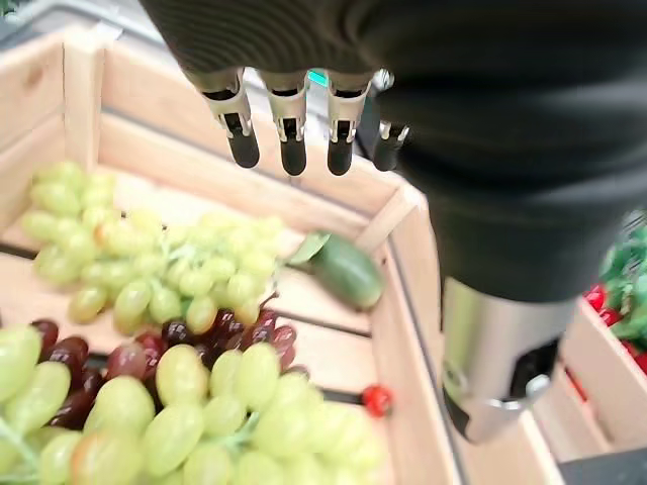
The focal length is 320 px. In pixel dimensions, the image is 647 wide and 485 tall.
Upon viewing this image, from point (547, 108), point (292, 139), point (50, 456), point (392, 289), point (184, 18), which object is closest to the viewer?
point (547, 108)

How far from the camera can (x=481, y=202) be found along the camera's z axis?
0.055 metres

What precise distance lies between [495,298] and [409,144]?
0.123ft

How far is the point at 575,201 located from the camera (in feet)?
0.165

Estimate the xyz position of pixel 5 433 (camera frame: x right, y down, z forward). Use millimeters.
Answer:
(-123, 66, 117)

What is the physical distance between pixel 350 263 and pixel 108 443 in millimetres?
258

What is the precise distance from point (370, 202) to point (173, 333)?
0.242m

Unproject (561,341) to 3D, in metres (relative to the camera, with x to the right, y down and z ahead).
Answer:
(0.055, 0.019, 0.075)

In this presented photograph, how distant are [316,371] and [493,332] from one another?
0.242 m

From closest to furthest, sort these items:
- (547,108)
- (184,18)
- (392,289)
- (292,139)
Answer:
1. (547,108)
2. (184,18)
3. (292,139)
4. (392,289)

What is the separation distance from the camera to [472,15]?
0.041 m

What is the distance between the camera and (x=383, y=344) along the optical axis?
0.329 meters

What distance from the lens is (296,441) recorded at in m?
0.150

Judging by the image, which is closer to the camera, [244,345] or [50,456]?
[50,456]

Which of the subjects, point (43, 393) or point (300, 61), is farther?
point (43, 393)

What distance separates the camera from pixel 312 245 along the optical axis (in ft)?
1.186

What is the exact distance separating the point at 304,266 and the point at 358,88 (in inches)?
9.83

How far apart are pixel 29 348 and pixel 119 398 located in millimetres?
40

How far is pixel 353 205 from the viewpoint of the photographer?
36.5cm

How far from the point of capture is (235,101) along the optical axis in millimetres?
132

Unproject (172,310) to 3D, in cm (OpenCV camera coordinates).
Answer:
(-11.1, 3.5, 22.2)

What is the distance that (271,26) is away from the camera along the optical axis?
6.5cm

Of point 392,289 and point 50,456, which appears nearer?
point 50,456
